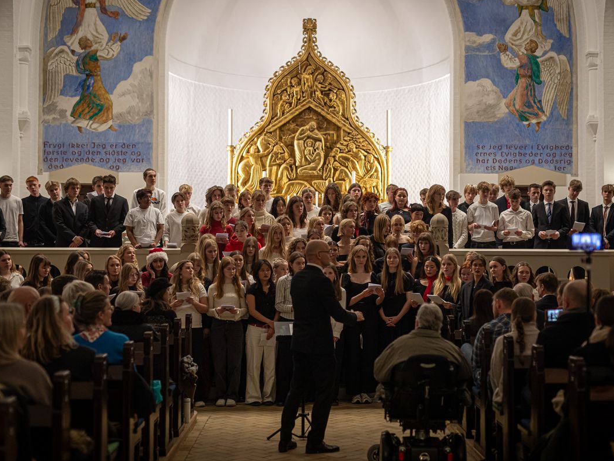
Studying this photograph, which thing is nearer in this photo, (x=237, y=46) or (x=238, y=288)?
(x=238, y=288)

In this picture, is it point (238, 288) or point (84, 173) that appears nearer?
point (238, 288)

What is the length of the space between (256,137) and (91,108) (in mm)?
3517

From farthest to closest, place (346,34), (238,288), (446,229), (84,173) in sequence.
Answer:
(346,34) > (84,173) > (446,229) > (238,288)

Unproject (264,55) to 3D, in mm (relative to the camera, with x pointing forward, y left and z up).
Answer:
(20874, 1012, 4168)

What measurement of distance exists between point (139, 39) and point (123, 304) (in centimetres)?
1222

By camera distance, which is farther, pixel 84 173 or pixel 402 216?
pixel 84 173

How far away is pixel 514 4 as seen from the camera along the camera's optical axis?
1838 cm

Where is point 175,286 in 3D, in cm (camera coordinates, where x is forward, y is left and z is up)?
(996, 149, -64)

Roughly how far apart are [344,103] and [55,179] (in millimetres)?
6306

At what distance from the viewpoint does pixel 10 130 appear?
17239 mm

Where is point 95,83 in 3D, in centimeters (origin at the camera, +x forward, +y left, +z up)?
(1806, 434, 303)

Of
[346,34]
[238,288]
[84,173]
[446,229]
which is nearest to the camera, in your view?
[238,288]

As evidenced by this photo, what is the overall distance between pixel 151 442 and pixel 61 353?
70.2 inches

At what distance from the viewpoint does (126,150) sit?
59.1 feet

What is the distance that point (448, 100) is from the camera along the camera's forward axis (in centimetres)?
1940

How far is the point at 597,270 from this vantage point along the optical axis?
1267cm

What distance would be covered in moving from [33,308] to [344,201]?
25.3ft

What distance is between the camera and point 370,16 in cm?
2056

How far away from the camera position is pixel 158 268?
10.0 m

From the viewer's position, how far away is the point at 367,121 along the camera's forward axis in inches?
819

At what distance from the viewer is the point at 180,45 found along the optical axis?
19514 mm

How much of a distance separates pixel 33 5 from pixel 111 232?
24.4 feet
